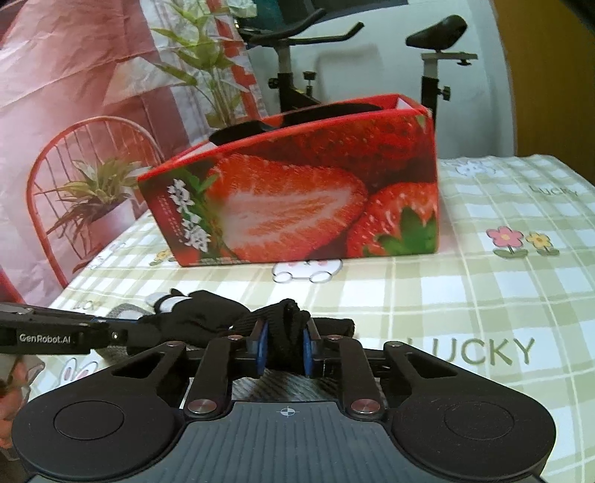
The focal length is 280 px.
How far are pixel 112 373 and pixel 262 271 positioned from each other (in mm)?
228

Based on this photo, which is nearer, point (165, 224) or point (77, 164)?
point (165, 224)

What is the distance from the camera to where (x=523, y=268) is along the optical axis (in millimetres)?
172

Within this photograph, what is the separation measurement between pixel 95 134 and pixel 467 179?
79.4 cm

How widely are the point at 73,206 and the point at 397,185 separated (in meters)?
0.683

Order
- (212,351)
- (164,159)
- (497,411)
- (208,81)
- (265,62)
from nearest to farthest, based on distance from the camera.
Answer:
1. (497,411)
2. (212,351)
3. (164,159)
4. (208,81)
5. (265,62)

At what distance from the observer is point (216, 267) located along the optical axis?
0.322 metres

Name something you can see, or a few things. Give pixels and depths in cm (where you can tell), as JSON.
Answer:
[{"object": "exercise bike", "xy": [290, 73], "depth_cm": 96.4}, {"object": "grey cloth", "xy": [282, 388]}, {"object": "box", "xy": [297, 193], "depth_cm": 23.4}, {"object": "red chair", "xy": [74, 148], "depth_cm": 48.9}, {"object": "glove", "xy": [209, 315]}]

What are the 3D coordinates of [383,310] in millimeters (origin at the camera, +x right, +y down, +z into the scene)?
(74, 38, 197)

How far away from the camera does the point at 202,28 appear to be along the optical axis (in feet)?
2.241

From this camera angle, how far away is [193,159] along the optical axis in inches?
9.55

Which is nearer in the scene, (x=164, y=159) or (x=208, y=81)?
(x=164, y=159)

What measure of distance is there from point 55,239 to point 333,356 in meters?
0.696

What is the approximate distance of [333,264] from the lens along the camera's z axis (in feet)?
0.863

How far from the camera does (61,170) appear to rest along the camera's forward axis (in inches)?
18.66

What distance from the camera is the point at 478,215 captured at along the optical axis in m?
0.251

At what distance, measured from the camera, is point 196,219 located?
0.946ft

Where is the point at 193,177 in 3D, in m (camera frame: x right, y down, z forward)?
(-0.090, -0.081, 0.256)
